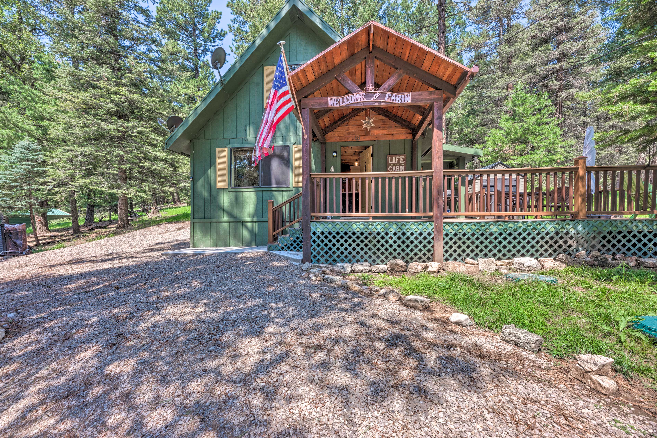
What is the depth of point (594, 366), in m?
2.01
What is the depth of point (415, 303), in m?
3.45
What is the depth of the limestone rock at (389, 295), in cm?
376.2
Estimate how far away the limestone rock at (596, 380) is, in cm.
190.3
